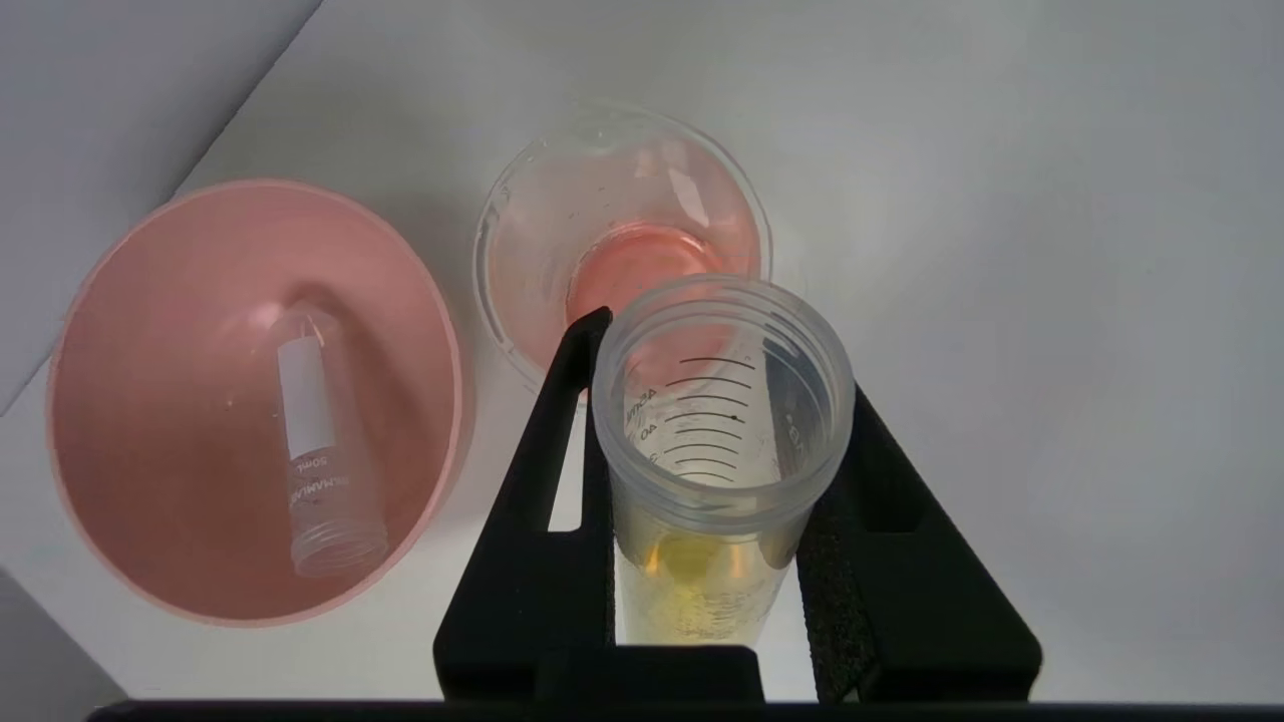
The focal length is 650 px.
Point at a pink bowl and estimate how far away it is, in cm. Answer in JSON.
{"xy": [167, 444], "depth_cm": 25.0}
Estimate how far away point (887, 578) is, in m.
0.071
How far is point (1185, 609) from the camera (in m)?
0.247
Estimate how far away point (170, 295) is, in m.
0.243
